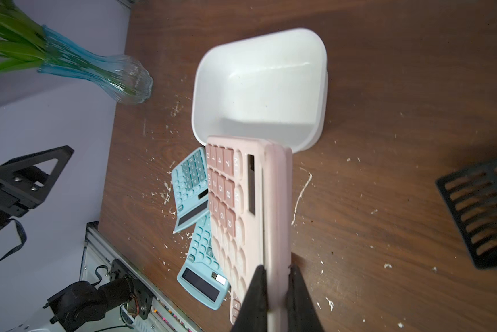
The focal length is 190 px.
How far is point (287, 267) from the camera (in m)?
0.083
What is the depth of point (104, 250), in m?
0.623
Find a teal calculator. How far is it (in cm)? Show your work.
Position in the image: (190, 182)
Opposite edges: (188, 155), (191, 225)
Apparent size = √((191 − 188)² + (225 − 155)²) = 70 px
True size ≈ 14.4 cm
Distance from the camera = focal length × true size / apparent size = 190 × 14.4 / 70 = 39.1 cm
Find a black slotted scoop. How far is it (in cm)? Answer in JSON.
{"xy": [494, 195], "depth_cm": 22.1}
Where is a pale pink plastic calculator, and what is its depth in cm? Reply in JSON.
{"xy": [249, 164], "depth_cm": 9.6}
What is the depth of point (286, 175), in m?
0.080
